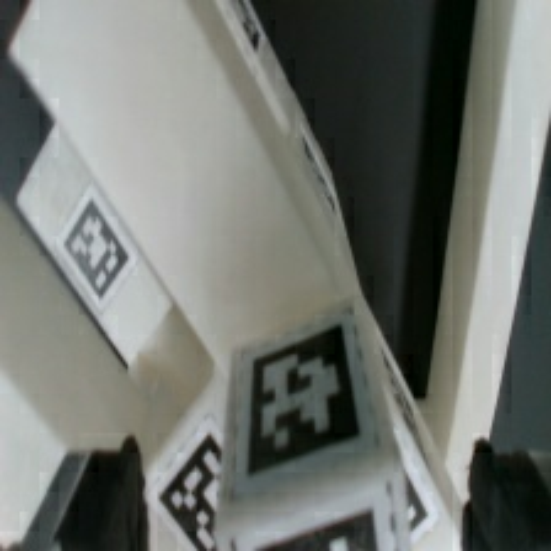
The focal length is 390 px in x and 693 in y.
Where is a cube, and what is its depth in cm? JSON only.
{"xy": [311, 461], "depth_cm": 6.4}
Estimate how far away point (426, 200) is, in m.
0.192
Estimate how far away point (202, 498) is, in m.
0.113
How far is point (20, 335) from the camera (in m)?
0.110
